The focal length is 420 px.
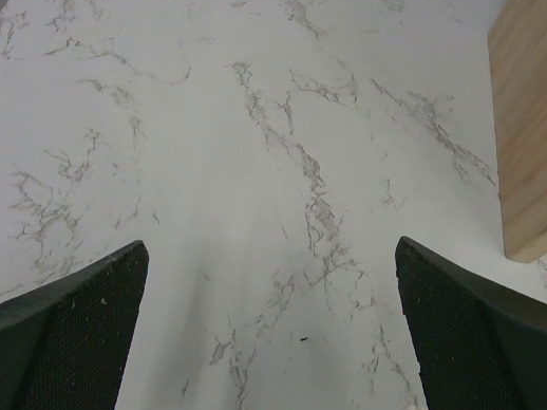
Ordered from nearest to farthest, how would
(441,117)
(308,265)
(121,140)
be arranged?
(308,265) → (121,140) → (441,117)

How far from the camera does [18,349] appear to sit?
0.076 m

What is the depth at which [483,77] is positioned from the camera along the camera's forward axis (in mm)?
304

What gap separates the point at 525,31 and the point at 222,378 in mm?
278

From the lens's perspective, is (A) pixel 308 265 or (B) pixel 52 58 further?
(B) pixel 52 58

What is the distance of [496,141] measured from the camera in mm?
274

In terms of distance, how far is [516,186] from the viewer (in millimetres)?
237

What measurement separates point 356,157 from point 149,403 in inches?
7.07

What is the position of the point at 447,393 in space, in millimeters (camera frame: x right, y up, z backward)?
(45, -49, -108)

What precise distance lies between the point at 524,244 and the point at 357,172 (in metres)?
0.100

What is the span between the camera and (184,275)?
8.71 inches

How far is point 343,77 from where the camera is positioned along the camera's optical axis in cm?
29.8

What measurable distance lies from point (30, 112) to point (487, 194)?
29.9cm

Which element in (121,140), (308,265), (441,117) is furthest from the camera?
(441,117)

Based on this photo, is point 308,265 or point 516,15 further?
point 516,15

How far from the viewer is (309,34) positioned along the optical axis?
0.318 meters

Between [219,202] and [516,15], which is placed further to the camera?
[516,15]

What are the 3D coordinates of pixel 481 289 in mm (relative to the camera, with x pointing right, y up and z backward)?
(50, -20, -98)

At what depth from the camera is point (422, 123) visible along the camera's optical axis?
280mm

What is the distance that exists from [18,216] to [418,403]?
0.234 m

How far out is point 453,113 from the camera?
286mm

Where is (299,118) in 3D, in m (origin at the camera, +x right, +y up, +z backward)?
(0.017, 0.058, -0.277)

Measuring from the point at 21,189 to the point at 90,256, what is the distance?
0.064m
